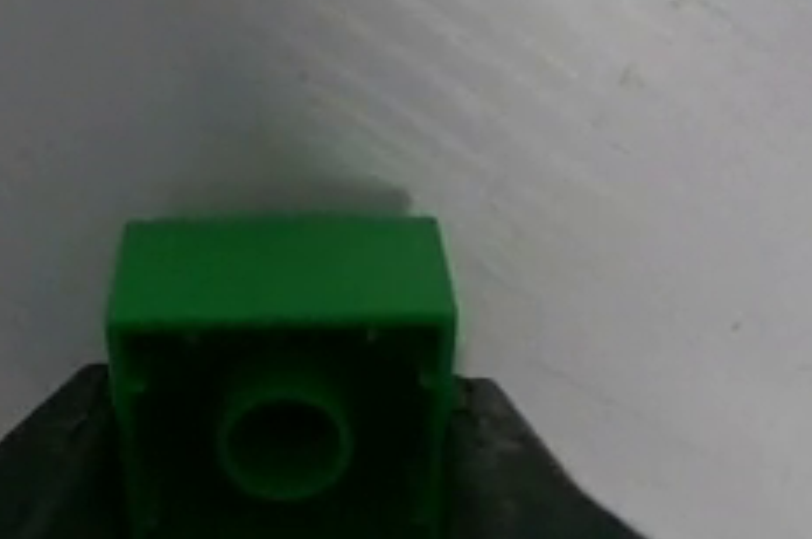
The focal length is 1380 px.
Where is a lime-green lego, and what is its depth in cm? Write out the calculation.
Location: (278, 341)
Edge pixels: (118, 402), (454, 395)
Span in pixels = sqrt((454 - 118)**2 + (402 - 395)**2) = 336 px
Actual span ~ 3.1 cm
Distance from the camera = focal length * actual span / span in pixels = 1380 * 3.1 / 336 = 12.7 cm
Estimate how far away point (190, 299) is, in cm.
12.6
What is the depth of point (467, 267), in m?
0.15
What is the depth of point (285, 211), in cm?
14.3
